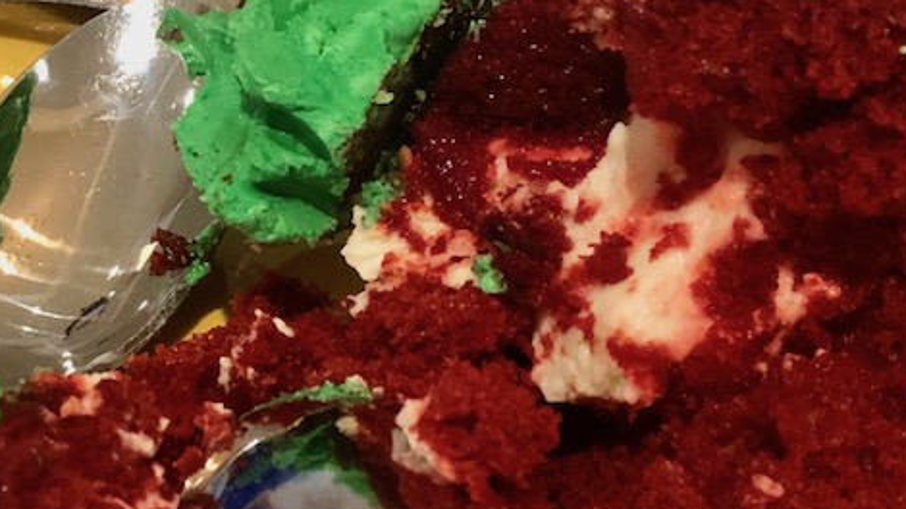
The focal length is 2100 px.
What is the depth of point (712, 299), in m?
0.16
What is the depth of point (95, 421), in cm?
16.3
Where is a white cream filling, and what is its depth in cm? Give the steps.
Position in the image: (648, 261)
Endpoints: (573, 400), (733, 135)
Apparent size = √((733 - 573)² + (400 - 135)²) = 310 px
True size ≈ 2.4 cm
Depth = focal length · true size / apparent size = 2100 · 2.4 / 310 = 16.3 cm
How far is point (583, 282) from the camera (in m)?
0.17
